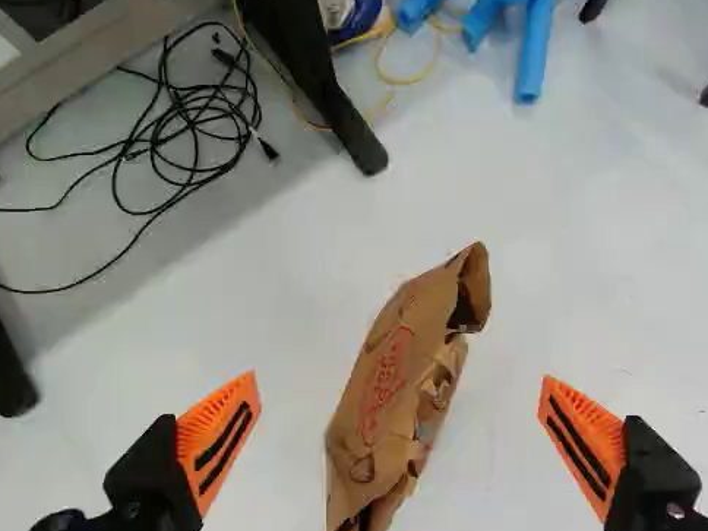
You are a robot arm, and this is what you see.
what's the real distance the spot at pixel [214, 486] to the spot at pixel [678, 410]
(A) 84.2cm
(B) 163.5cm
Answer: A
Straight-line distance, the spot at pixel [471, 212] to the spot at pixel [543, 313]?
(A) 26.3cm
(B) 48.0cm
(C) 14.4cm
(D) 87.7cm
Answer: A
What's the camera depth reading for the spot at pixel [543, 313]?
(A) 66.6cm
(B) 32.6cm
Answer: A
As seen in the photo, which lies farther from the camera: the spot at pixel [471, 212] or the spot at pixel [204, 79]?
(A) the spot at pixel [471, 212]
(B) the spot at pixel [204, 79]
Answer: B
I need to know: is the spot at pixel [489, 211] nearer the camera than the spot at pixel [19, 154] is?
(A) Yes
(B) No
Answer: A
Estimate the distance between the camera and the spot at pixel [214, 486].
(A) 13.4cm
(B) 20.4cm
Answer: A
